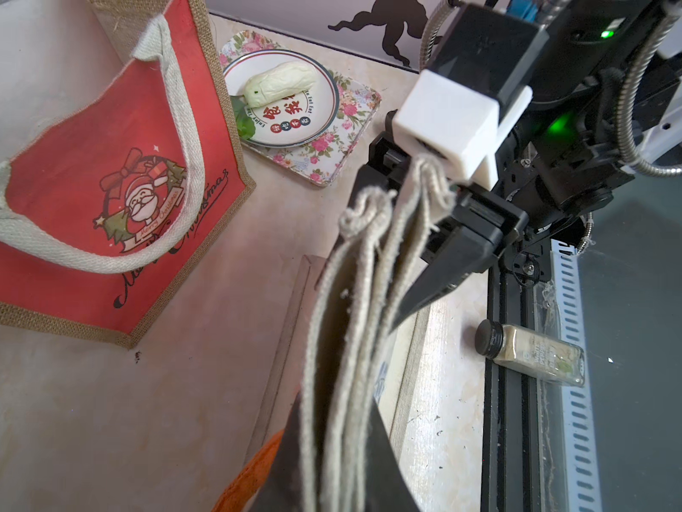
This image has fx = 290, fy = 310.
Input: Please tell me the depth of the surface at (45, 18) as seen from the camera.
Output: 24.4 centimeters
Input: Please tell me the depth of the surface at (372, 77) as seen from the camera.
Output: 52.9 centimeters
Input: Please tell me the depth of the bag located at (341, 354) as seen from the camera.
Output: 7.3 centimeters
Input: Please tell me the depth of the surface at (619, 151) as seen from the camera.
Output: 21.9 centimeters
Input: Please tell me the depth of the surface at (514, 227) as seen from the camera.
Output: 17.0 centimeters
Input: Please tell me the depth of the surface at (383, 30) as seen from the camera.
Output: 57.4 centimeters
